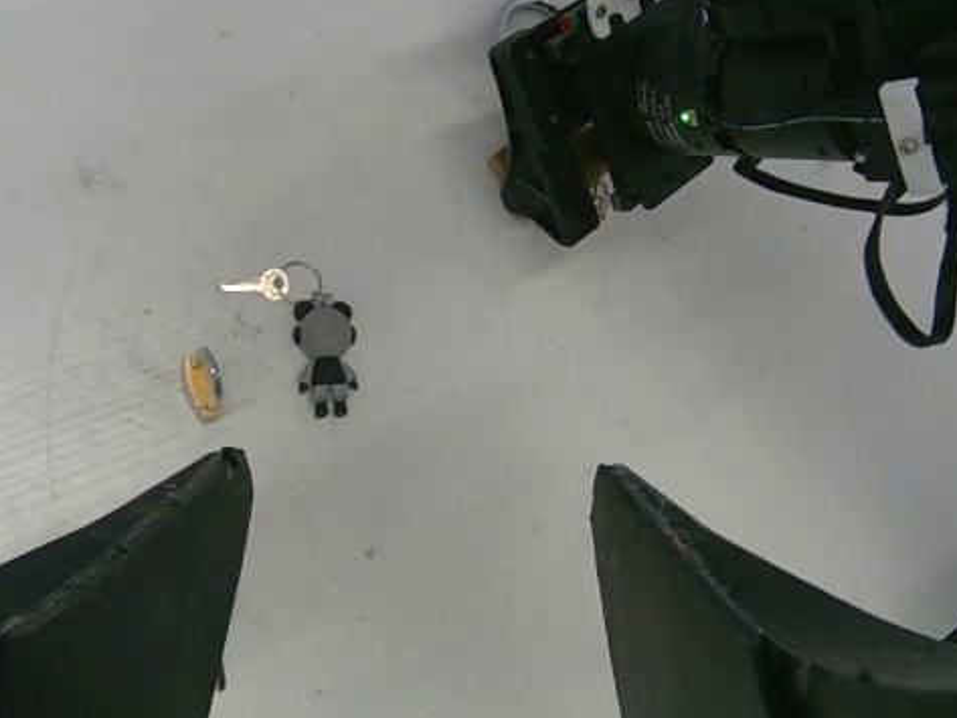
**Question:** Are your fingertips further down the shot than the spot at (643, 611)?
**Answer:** No.

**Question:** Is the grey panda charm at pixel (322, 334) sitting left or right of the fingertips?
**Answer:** Left.

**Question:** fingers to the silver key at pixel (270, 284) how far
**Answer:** Approx. 30.6cm.

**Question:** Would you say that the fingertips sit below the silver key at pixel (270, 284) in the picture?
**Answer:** Yes.

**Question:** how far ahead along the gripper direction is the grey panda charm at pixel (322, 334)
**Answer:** Approx. 20.6cm.

